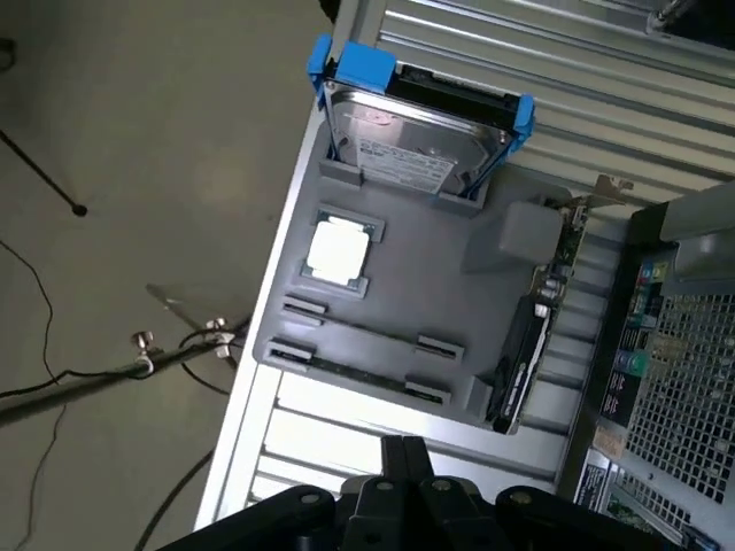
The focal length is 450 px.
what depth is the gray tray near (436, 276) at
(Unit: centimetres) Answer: Roughly 36.6 cm.
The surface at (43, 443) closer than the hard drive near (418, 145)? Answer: No
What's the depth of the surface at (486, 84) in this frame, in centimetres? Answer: The surface at (486, 84) sits about 38.2 cm away.
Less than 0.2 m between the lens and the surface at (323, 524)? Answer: Yes
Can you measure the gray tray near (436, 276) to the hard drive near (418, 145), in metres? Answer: That's roughly 0.134 m.
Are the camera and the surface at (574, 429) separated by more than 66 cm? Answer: No
